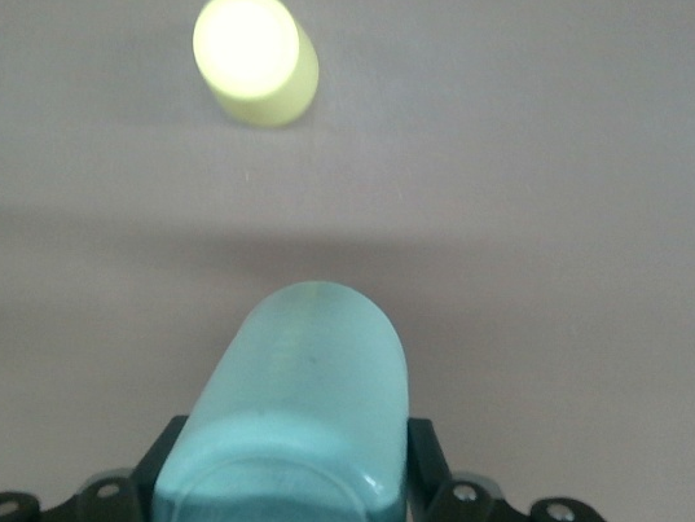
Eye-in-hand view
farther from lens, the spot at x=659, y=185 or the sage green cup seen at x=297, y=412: The spot at x=659, y=185.
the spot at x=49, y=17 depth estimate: 33.0 centimetres.
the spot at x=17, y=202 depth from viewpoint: 35.1 centimetres.
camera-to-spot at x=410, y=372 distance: 39.0 centimetres.
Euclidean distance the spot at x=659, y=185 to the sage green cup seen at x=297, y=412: 36.8 centimetres.
